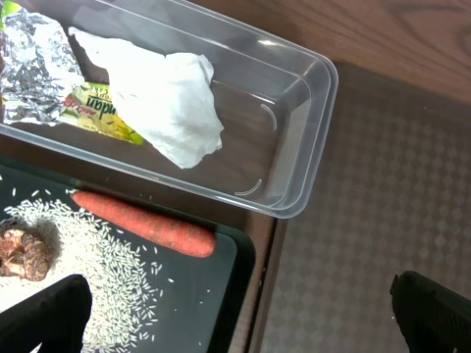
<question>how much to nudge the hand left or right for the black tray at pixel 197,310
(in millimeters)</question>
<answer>43 millimeters left.</answer>
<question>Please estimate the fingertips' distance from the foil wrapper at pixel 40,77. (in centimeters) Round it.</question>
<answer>29 centimeters.</answer>
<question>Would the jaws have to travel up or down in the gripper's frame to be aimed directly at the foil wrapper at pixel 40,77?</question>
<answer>Up.</answer>
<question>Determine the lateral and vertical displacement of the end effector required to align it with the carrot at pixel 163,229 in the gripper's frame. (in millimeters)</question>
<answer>70 millimeters left, 94 millimeters down.</answer>
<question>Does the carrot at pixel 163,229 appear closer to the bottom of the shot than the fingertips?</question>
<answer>No.</answer>
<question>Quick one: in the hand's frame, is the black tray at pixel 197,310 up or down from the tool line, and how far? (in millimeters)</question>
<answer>176 millimeters down.</answer>
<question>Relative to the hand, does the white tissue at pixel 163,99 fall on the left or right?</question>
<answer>Left.</answer>
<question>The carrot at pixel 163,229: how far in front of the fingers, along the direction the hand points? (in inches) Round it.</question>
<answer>6 inches.</answer>
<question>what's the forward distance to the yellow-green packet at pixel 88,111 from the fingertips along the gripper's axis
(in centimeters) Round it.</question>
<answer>22 centimeters.</answer>
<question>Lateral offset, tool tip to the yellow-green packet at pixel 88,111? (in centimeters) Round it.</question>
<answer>14 centimeters left.</answer>
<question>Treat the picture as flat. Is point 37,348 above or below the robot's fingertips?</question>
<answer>Below.</answer>
